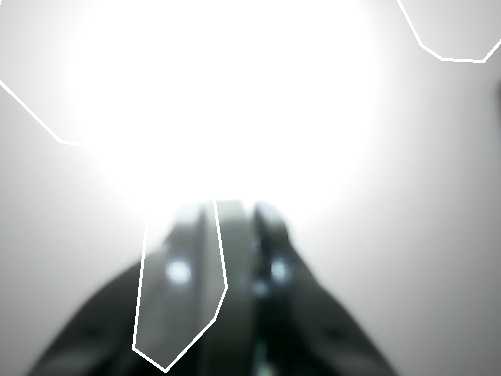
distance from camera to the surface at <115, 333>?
84 millimeters

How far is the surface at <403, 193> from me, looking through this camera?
213 millimeters

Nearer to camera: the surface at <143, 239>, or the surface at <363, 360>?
the surface at <363, 360>

